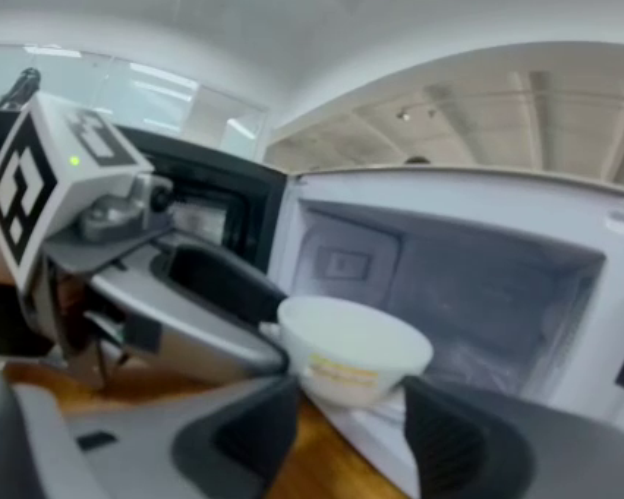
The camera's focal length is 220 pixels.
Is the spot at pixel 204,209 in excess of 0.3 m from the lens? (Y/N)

N

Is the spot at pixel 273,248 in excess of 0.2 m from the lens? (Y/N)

Y

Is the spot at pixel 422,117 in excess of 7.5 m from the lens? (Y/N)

N

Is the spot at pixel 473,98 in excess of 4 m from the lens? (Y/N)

N

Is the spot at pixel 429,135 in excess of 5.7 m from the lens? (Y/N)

N

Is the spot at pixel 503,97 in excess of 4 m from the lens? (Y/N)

N

